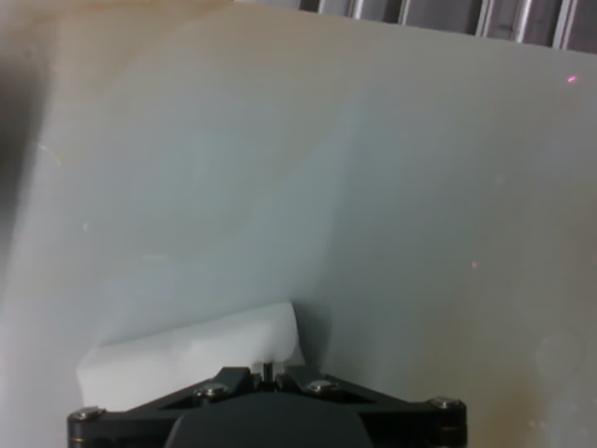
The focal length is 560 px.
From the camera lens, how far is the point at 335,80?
0.268m

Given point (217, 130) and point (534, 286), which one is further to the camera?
point (534, 286)

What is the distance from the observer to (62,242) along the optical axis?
26.7 cm

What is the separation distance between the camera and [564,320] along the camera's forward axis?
0.298 metres

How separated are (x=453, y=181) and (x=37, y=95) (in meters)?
0.202

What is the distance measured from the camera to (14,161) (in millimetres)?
259

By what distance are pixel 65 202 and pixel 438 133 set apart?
183mm

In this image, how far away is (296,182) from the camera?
27.3 cm

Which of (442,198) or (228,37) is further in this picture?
(442,198)

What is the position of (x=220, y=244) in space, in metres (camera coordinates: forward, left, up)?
(0.274, 0.038, -0.010)

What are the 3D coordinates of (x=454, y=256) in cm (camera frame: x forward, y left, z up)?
(28.7, -7.9, -1.7)

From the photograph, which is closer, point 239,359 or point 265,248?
point 239,359

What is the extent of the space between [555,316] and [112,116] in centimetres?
24.3

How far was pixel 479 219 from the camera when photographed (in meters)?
0.285

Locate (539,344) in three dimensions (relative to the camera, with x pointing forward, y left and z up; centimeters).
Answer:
(29.8, -12.5, -6.2)

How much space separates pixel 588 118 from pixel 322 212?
0.139 m

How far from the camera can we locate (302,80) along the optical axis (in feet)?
0.874

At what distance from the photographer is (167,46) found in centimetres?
25.8

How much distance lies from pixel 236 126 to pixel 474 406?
0.190 metres

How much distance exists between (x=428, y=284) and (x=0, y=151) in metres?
0.216

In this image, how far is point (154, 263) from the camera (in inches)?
10.73
